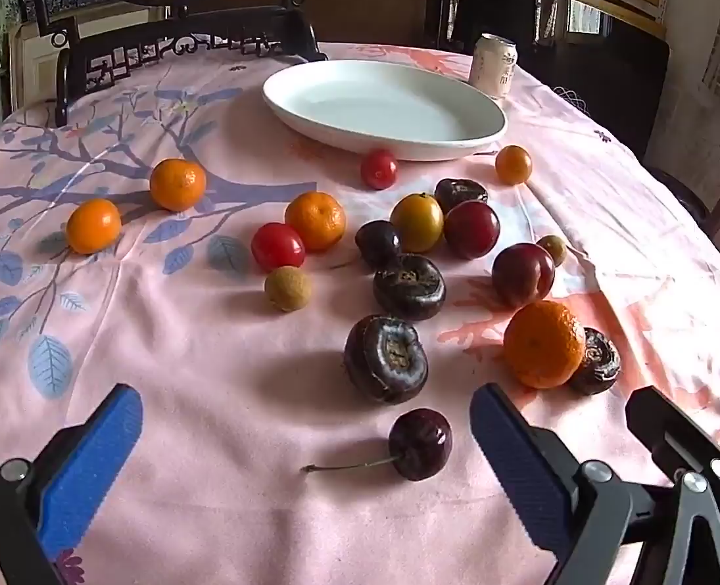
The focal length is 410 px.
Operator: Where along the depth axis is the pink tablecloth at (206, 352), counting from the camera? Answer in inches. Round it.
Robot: 8 inches
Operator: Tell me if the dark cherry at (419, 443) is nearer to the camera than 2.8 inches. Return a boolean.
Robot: false
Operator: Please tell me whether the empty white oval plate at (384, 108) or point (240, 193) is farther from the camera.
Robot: the empty white oval plate at (384, 108)
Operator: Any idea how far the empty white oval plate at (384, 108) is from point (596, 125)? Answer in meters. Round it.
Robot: 0.34 meters
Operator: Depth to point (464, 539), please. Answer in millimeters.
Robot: 147 millimeters
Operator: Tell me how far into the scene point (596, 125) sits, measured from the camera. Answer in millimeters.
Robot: 497 millimeters
